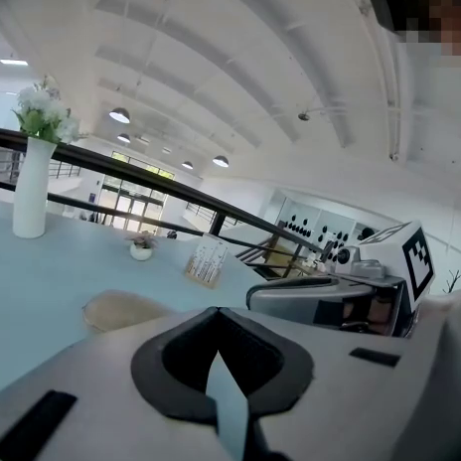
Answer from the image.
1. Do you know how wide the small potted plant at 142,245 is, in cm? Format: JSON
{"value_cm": 7.4}
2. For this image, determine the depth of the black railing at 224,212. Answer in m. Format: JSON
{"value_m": 0.901}
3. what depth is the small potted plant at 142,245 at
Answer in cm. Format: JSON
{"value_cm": 37.4}
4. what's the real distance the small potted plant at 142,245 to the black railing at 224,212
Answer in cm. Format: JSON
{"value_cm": 60.1}
